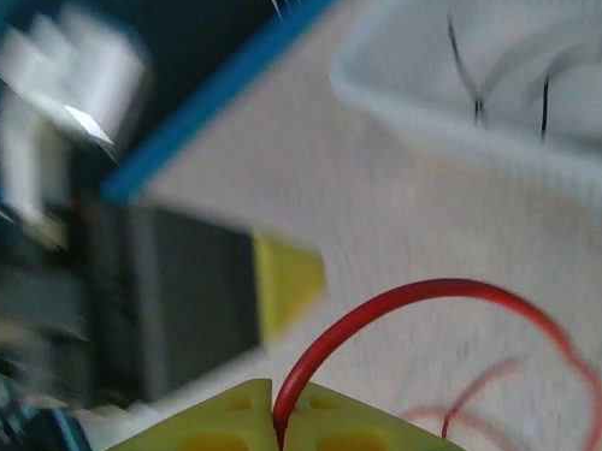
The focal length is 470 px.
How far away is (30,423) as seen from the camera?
44.2cm

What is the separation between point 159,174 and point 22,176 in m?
0.433

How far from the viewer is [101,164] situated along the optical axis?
1.982ft

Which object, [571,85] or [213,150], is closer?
[571,85]

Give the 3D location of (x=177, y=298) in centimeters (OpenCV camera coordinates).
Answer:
(-3.4, 2.0, 12.7)

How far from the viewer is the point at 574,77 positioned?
435 millimetres

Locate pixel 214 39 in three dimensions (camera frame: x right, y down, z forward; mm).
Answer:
(-114, -246, 617)

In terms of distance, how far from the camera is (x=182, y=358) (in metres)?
0.127

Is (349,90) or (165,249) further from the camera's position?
(349,90)

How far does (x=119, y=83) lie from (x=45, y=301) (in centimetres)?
8.5

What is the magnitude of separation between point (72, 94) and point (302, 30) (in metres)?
0.520

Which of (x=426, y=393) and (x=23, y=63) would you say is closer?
(x=23, y=63)

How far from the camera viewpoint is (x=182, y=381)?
0.417 feet

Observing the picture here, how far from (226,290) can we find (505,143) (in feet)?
0.814

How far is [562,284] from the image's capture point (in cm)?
36.0

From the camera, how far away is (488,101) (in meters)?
0.455

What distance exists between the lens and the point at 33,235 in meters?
0.141
